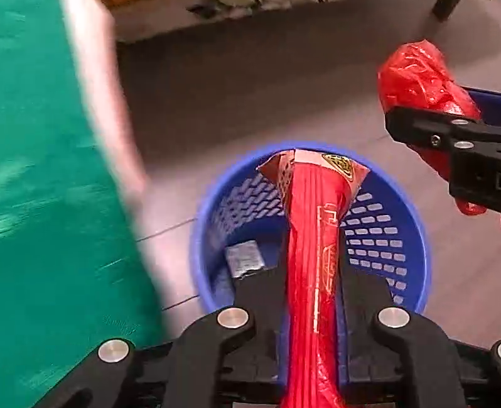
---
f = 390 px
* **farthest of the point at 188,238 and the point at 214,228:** the point at 188,238
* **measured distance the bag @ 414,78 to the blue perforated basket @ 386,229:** 31 centimeters
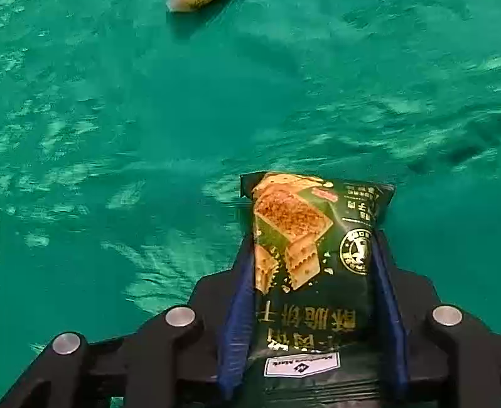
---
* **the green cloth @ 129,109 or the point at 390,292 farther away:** the green cloth @ 129,109
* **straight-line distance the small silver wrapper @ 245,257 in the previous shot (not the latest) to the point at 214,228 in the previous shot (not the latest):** 15 centimeters
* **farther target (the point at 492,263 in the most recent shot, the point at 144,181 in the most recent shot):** the point at 144,181 in the most recent shot
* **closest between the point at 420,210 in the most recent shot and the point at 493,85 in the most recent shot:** the point at 420,210 in the most recent shot
